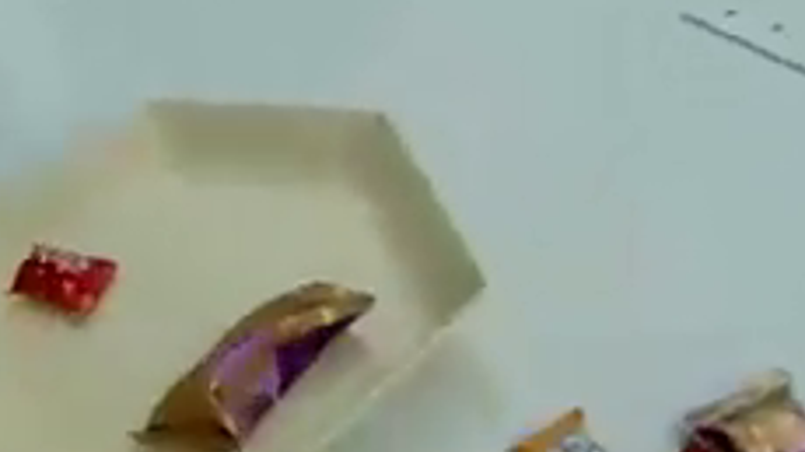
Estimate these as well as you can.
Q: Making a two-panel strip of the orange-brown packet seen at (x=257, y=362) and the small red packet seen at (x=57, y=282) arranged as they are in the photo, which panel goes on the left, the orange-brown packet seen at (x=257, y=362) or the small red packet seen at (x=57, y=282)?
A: the small red packet
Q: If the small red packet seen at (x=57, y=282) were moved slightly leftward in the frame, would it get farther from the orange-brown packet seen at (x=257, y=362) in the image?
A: yes
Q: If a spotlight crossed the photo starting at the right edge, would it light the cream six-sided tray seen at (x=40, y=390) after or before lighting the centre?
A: after
